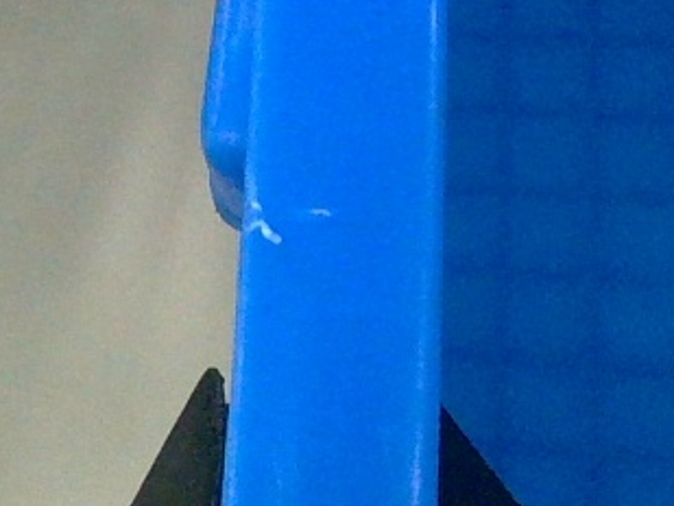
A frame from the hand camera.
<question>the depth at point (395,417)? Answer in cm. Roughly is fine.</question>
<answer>7 centimetres</answer>
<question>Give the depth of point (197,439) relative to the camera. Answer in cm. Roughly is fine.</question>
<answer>8 centimetres</answer>
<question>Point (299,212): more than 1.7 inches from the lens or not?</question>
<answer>yep</answer>
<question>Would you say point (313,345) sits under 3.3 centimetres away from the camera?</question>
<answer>nope</answer>
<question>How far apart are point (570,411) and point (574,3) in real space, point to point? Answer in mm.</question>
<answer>104 millimetres</answer>
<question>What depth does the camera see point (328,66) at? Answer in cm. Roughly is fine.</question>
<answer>7 centimetres</answer>
